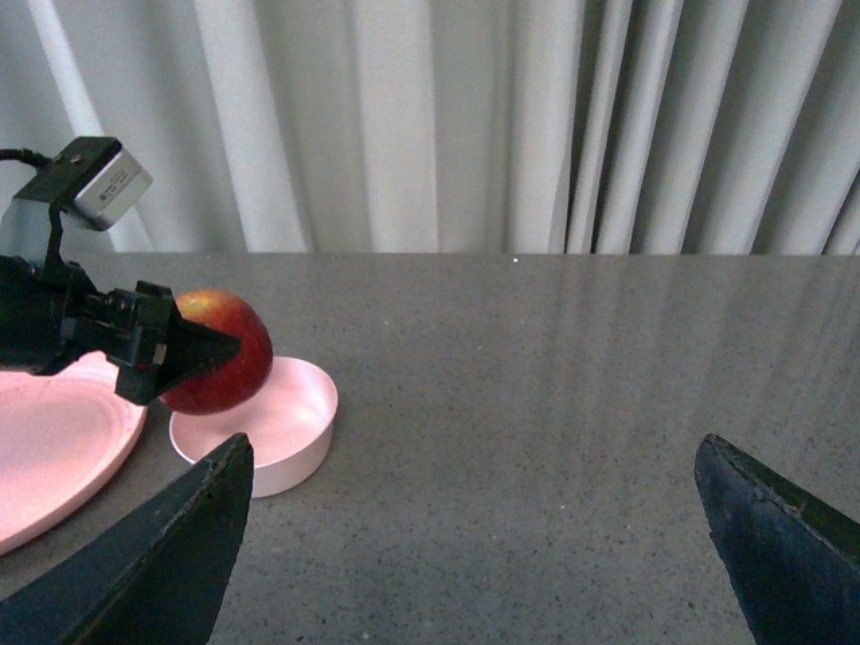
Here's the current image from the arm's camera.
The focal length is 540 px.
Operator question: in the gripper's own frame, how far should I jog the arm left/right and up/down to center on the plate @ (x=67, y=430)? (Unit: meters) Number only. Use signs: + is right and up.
[-0.301, -0.215]
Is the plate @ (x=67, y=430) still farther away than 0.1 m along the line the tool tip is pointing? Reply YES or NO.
YES
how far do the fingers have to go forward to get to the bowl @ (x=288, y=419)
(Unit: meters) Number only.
0.264
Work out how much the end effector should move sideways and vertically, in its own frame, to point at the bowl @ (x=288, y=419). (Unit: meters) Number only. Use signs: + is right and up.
[-0.125, -0.212]
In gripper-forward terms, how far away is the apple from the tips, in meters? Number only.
0.219
